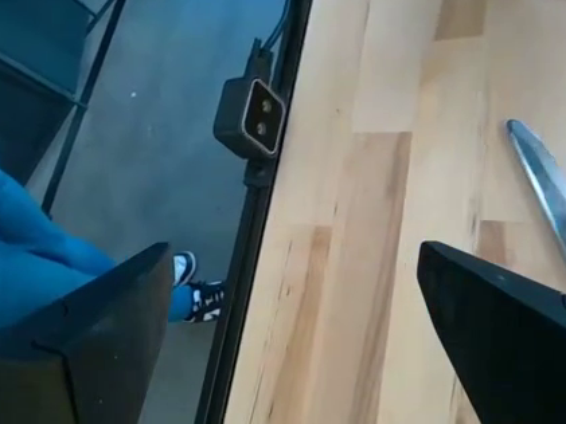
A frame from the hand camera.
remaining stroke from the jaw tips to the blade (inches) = 4.5
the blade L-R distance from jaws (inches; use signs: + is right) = +5.8
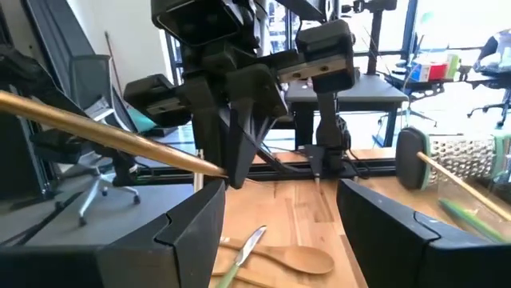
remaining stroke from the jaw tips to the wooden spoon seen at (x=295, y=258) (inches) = 11.0
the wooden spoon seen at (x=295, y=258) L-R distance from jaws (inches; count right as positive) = +2.2
